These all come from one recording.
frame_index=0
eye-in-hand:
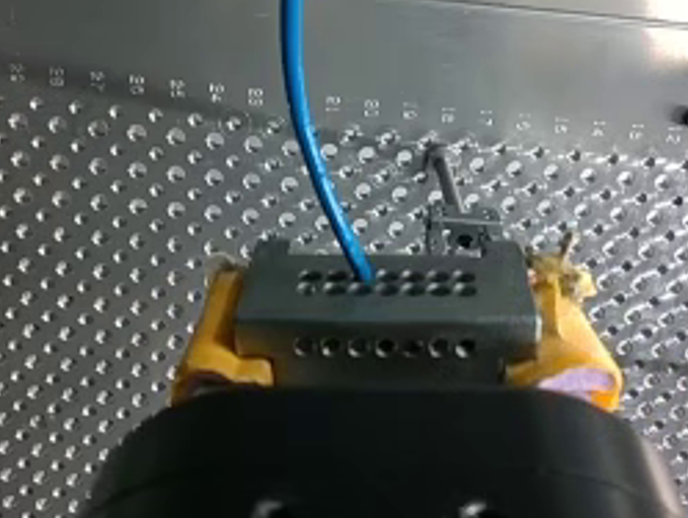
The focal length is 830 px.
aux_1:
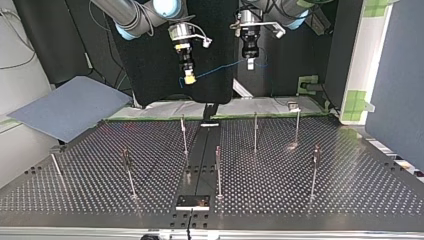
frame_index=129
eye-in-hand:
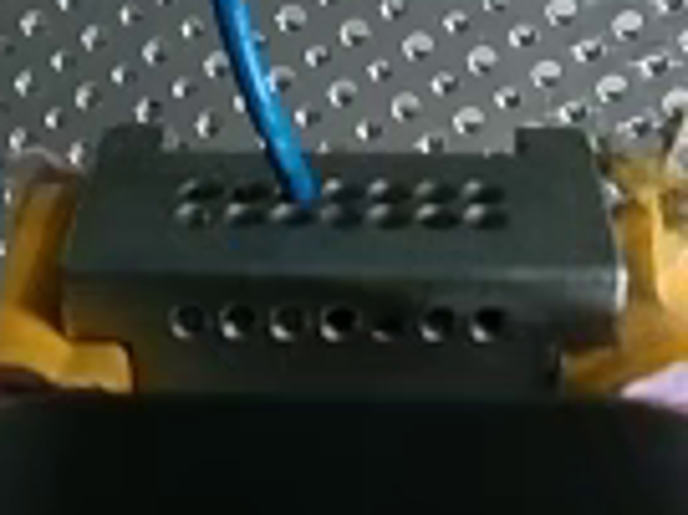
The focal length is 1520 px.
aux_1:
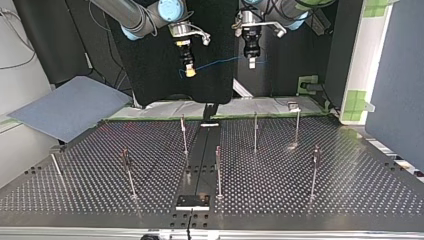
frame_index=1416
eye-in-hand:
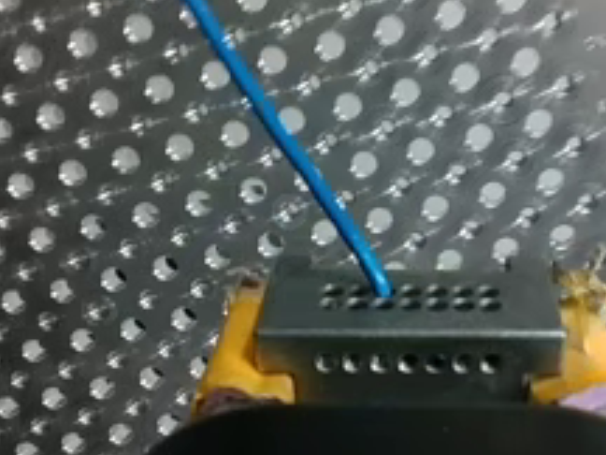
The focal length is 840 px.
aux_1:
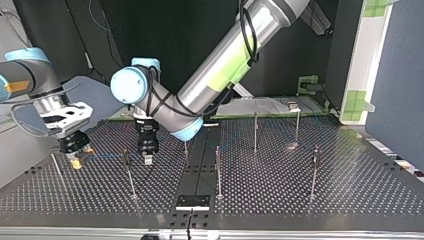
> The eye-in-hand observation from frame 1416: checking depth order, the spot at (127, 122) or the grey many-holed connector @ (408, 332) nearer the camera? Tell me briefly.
The nearer one is the grey many-holed connector @ (408, 332).
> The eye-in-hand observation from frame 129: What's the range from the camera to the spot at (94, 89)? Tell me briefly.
0.485 meters or so.
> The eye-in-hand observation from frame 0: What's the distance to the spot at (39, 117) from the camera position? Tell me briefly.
Close to 0.434 meters.
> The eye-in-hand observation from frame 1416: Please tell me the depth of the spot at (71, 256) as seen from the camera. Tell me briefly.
It's about 0.316 meters away.
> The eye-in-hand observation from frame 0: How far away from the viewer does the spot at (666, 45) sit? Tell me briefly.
Its depth is about 0.412 meters.
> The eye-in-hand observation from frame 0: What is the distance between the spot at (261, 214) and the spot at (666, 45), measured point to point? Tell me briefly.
About 0.228 meters, straight-line.
